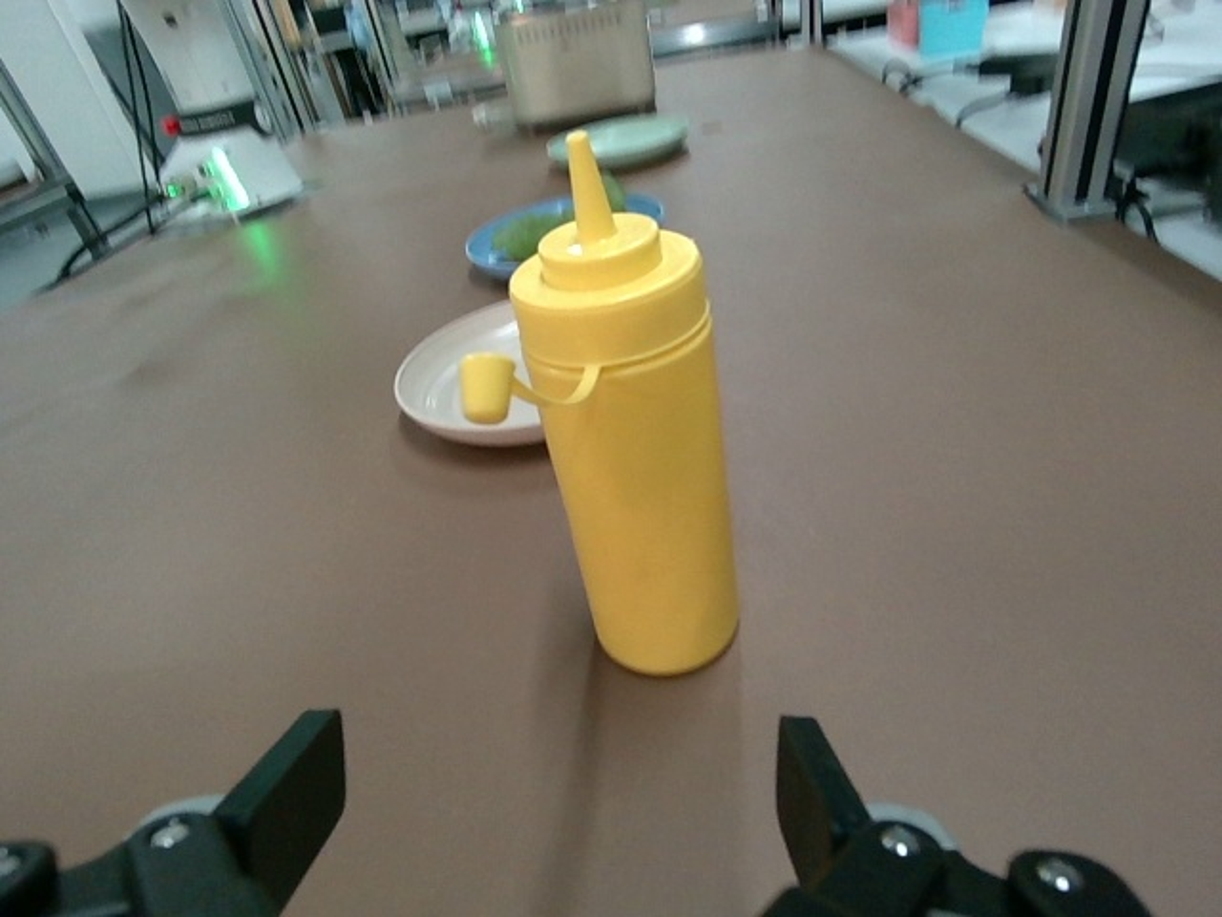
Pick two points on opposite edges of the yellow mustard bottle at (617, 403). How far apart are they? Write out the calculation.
Physical span ~ 7.9 cm
Endpoints: (472, 419), (717, 393)
Apparent span = sqrt((717 - 472)**2 + (419 - 393)**2) = 246 px
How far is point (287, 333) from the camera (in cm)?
68.5
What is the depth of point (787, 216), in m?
0.718
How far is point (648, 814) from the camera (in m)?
0.255
